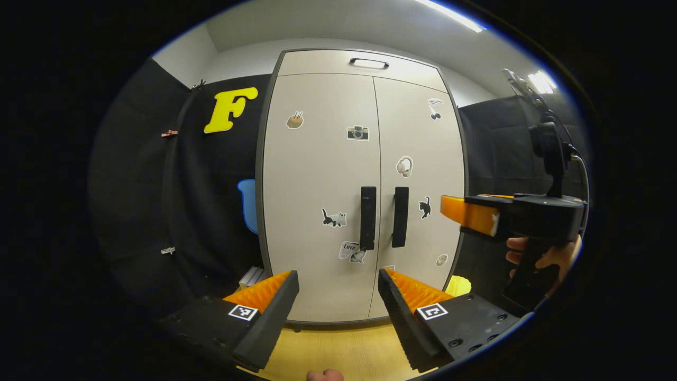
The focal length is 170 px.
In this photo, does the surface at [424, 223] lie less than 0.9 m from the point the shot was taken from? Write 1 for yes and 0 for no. 1
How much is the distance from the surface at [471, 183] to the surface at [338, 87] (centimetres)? around 98.1 cm
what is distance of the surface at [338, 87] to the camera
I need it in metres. around 0.341 m
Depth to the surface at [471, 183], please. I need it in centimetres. around 81.1 cm
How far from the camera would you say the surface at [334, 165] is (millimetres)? around 347 mm
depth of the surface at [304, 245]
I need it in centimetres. around 35.3 cm
